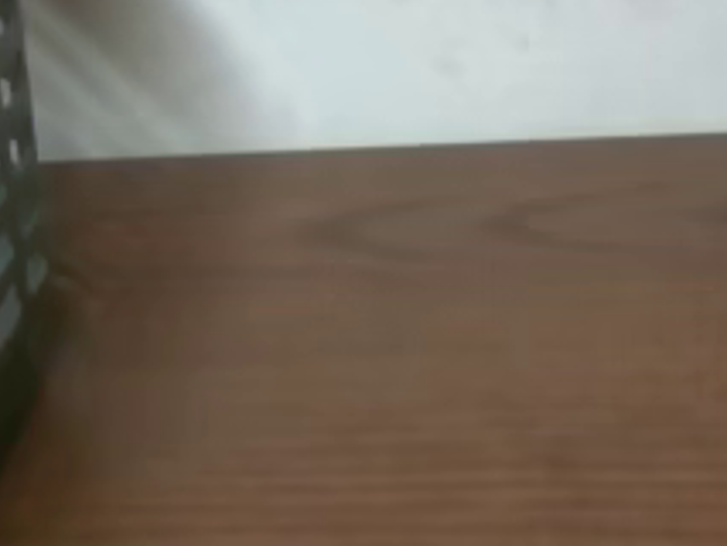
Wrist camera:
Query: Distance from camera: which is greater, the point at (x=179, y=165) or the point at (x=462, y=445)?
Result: The point at (x=179, y=165), I'd say.
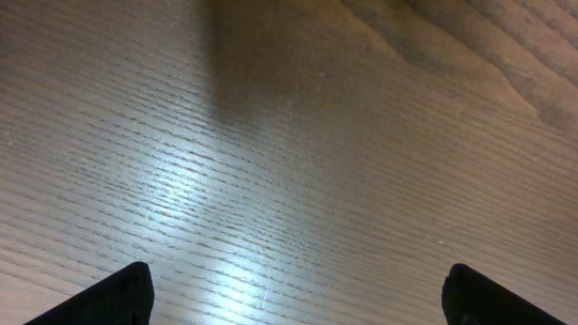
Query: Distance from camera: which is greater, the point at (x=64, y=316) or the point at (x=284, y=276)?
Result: The point at (x=284, y=276), I'd say.
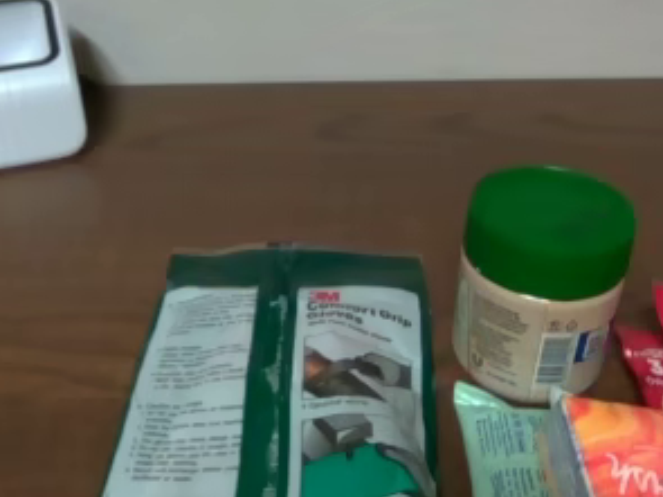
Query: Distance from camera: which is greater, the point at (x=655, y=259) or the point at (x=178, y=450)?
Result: The point at (x=655, y=259), I'd say.
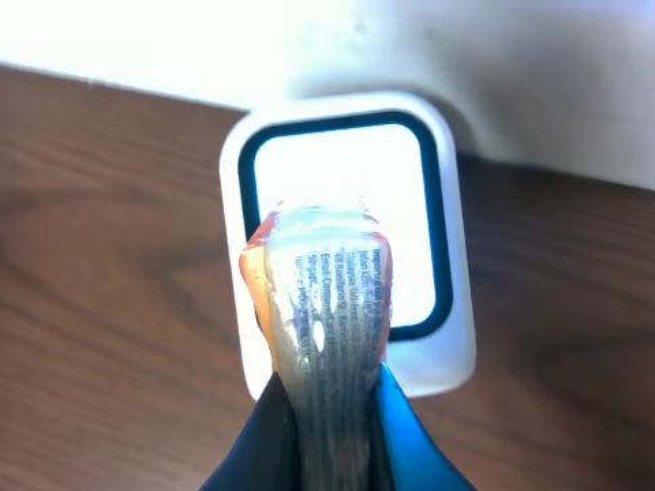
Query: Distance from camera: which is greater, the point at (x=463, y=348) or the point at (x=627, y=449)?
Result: The point at (x=627, y=449), I'd say.
